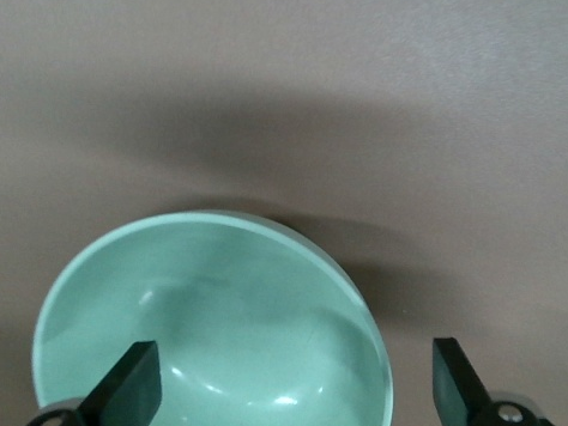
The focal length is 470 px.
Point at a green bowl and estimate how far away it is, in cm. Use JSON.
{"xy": [276, 376], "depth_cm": 21.8}
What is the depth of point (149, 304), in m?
0.21
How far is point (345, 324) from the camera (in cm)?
20.2
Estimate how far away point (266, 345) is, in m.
0.22
